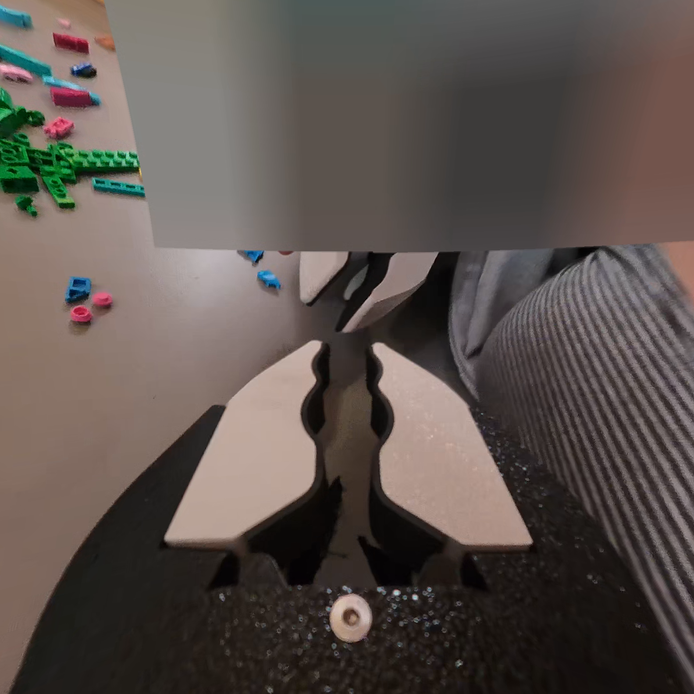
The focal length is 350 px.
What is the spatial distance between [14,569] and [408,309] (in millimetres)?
251

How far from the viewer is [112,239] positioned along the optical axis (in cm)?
20.4

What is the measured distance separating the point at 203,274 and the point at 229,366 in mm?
68

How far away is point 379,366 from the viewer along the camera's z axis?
113 mm

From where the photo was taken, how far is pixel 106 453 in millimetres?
133

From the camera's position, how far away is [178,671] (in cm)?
4.1

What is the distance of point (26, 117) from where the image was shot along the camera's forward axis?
0.771 feet

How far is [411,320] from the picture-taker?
0.273 m

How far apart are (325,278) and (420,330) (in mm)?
131

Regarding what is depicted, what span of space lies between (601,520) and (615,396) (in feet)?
0.180

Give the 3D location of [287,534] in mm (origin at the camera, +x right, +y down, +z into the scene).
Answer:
(-11, 37, 66)

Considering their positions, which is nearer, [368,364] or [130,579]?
[130,579]

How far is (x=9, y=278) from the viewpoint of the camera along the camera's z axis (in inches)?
6.45

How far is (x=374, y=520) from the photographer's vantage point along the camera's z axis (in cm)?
7.3

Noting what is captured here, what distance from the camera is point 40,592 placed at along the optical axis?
10.2 cm

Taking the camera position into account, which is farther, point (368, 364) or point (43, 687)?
point (368, 364)

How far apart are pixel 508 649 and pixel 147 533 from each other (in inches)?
2.38

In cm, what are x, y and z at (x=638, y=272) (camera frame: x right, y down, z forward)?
(13.3, -3.3, 16.4)

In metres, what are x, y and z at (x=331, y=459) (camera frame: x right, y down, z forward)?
(-0.008, 0.056, 0.170)

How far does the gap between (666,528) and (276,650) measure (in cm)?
15.9

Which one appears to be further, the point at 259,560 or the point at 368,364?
the point at 368,364
